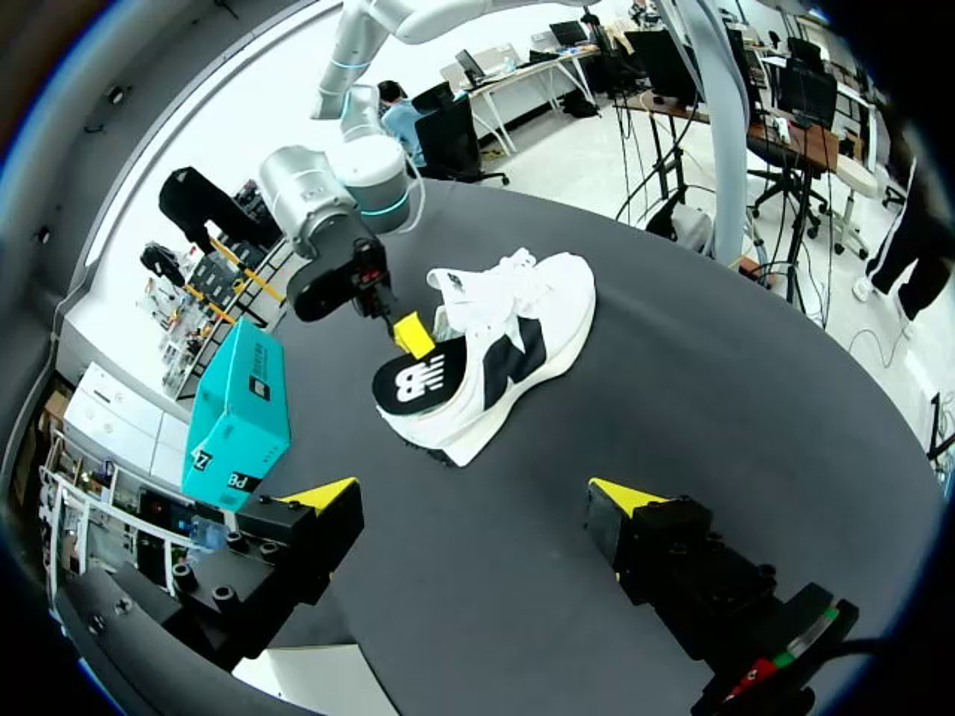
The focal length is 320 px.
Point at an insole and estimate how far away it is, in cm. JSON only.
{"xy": [409, 387], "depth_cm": 28.8}
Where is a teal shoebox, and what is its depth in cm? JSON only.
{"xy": [240, 433], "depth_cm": 45.1}
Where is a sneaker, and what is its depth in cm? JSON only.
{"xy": [512, 324], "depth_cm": 30.9}
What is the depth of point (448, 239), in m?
0.614
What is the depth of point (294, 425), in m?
0.553
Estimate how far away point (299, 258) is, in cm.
284.8
